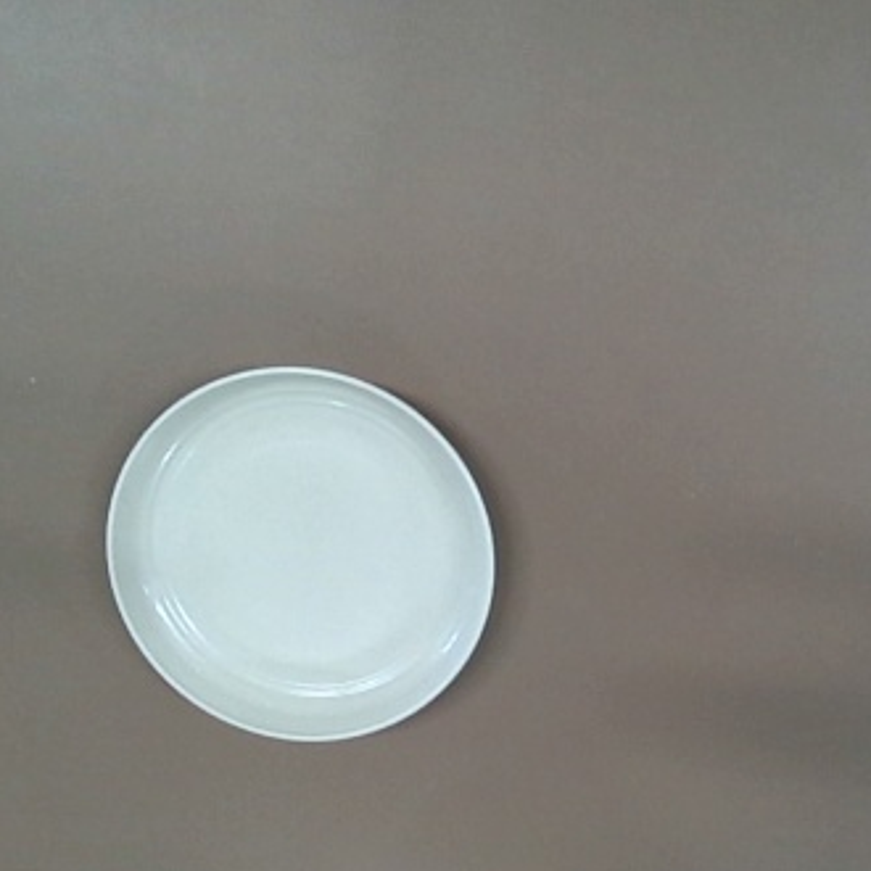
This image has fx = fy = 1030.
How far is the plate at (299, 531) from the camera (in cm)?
52.4
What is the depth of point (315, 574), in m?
0.542
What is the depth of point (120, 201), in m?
0.499
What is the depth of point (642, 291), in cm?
50.0
